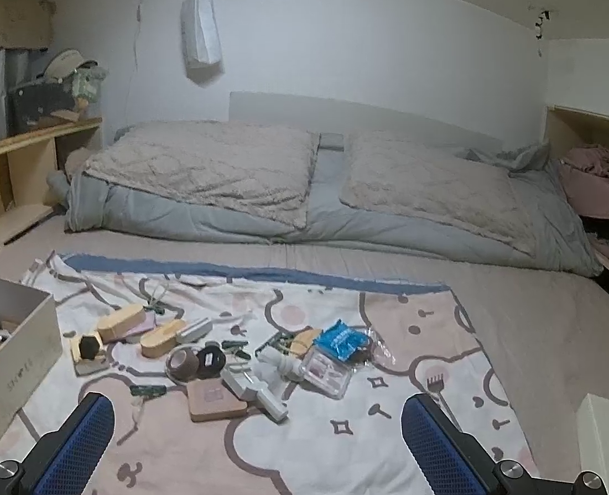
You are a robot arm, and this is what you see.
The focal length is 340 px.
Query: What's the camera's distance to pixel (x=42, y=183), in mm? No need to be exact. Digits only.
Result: 944
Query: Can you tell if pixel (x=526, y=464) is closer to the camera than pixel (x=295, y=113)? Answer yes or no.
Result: yes
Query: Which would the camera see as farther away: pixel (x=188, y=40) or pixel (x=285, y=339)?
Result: pixel (x=188, y=40)
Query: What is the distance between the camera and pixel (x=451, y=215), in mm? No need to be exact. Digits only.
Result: 977
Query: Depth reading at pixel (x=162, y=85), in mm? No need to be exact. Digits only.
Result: 1165
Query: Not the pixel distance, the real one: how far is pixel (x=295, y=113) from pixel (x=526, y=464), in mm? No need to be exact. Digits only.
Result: 1251
